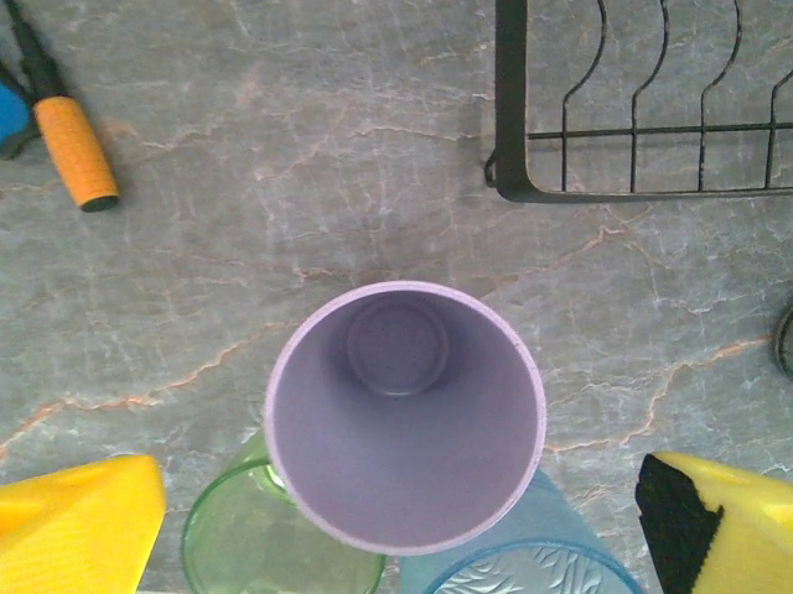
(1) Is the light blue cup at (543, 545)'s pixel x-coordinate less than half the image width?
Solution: no
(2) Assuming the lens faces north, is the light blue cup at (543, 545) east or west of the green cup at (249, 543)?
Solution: east
